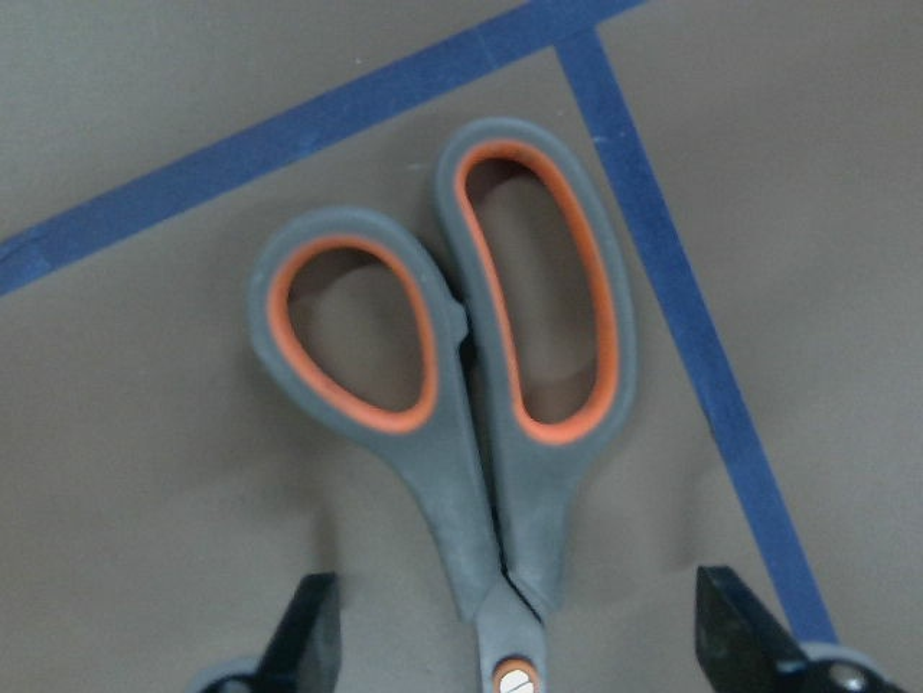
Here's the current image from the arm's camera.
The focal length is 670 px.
How far are the gripper fingertips from the scissors? Measure in centimeters.
I'd put it at 2 centimetres.

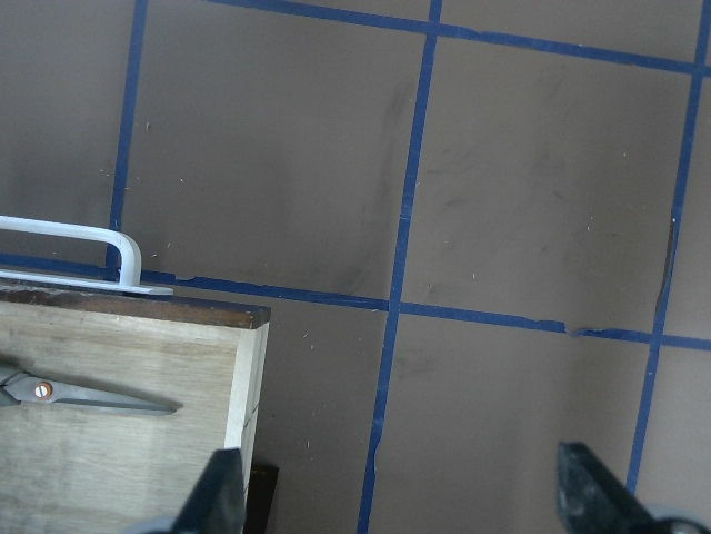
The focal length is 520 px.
How far are the gripper fingertips from the scissors? Measure in centimeters.
I'd put it at 27 centimetres.

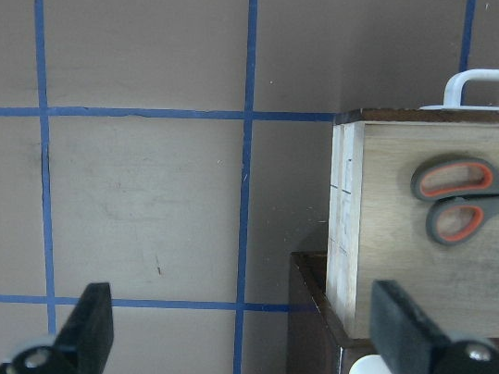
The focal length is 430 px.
How far are the gripper fingertips from the scissors? Measure in centimeters.
I'd put it at 32 centimetres.

